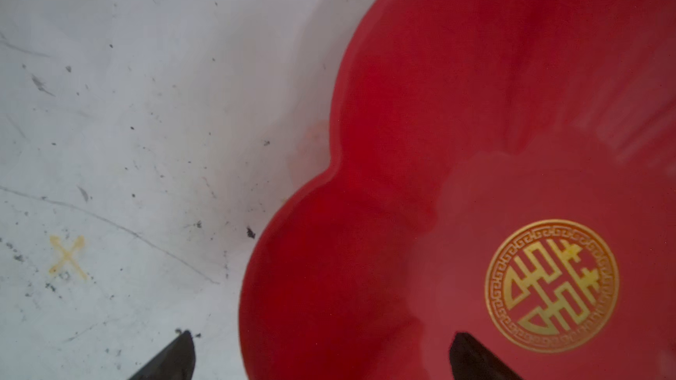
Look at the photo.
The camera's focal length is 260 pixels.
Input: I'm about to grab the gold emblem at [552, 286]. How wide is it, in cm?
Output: Around 6.1 cm, I'd say.
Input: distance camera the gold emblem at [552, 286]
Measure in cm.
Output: It's roughly 12.4 cm from the lens.
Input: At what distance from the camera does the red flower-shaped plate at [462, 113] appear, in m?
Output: 0.111 m, roughly.
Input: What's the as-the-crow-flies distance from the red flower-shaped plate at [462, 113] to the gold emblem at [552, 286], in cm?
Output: That's roughly 8.9 cm.
